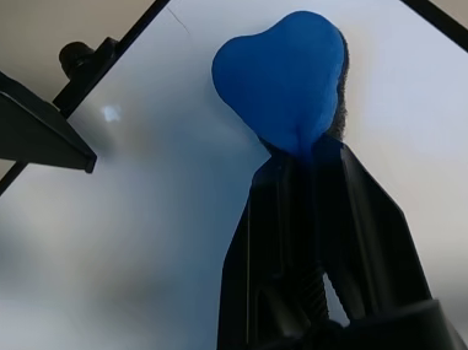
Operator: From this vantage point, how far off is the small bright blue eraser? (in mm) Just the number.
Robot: 140
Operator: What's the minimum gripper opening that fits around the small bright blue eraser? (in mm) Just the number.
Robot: 38
